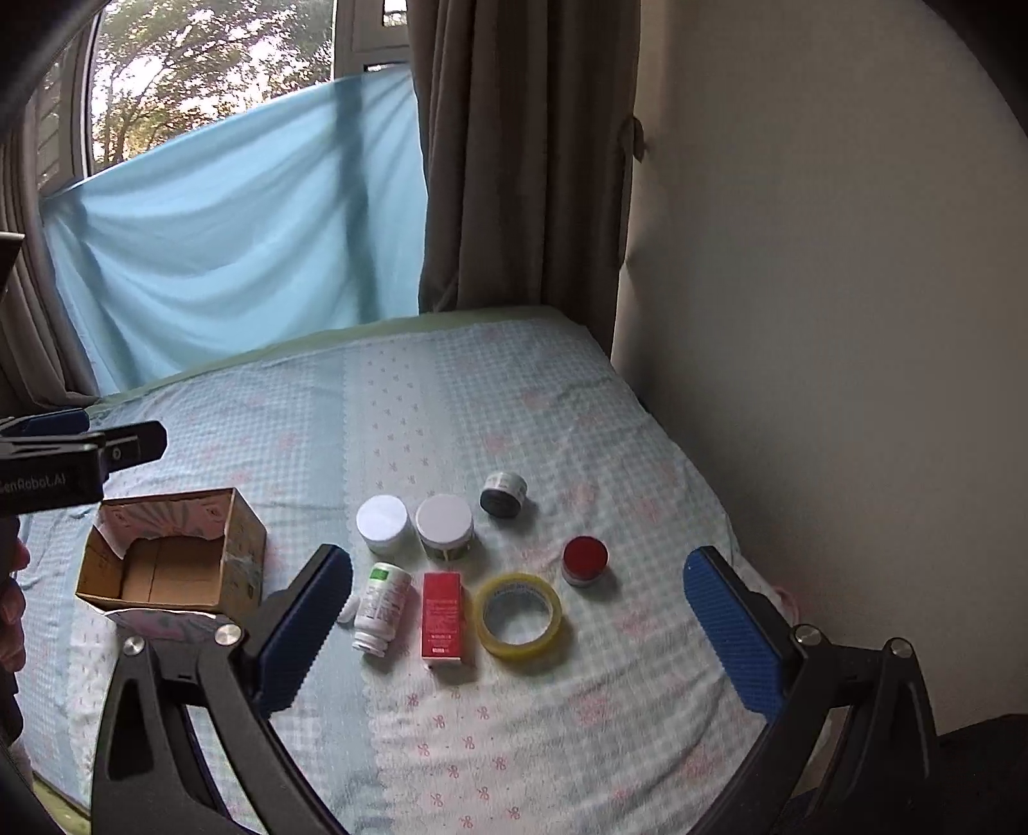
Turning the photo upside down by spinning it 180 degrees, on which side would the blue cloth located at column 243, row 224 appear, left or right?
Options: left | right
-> right
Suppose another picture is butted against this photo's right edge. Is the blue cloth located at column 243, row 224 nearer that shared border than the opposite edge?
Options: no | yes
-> no
